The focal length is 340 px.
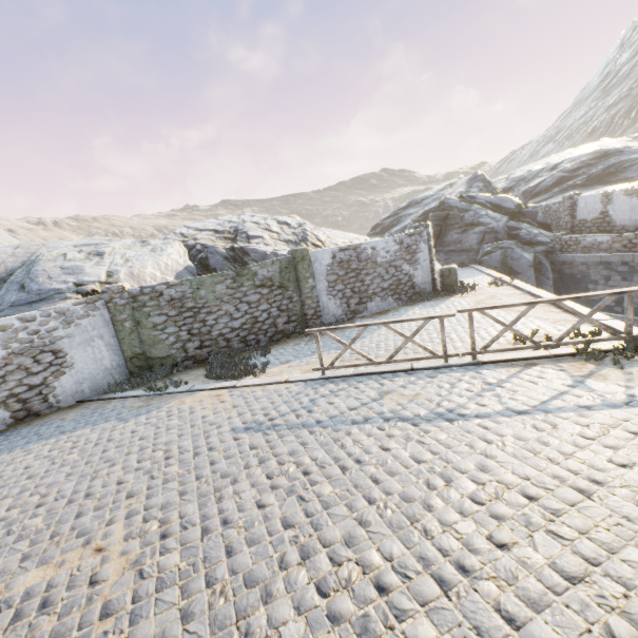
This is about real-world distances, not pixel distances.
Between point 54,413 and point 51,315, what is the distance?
2.84 metres

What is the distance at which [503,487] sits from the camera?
4051 millimetres

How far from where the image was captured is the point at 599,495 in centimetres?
372

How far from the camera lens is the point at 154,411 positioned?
27.3 ft

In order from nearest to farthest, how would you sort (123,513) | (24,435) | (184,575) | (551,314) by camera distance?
(184,575)
(123,513)
(24,435)
(551,314)

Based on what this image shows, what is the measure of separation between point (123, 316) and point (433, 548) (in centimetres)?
1055

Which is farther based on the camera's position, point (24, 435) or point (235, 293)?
point (235, 293)

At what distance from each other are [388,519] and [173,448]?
438 centimetres

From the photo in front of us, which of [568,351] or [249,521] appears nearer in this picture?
[249,521]

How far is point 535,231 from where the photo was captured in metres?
21.3

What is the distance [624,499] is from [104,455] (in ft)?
26.8

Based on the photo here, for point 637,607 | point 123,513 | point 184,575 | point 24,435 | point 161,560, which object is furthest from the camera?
point 24,435

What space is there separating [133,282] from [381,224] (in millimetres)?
27368

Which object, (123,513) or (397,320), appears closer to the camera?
(123,513)

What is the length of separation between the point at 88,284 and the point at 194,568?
10799mm

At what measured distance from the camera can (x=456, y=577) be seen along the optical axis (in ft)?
10.3

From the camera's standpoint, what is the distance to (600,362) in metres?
6.59

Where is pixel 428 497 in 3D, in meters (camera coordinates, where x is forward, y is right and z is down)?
(4.11, 1.34, 2.18)

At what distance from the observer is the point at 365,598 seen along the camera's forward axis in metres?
3.09

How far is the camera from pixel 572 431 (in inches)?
189

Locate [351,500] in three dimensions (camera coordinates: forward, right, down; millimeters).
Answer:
(4287, 414, 2320)

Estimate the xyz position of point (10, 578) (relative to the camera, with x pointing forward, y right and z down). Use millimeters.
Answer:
(4046, -3812, 3199)

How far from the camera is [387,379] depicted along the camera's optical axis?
7651 millimetres
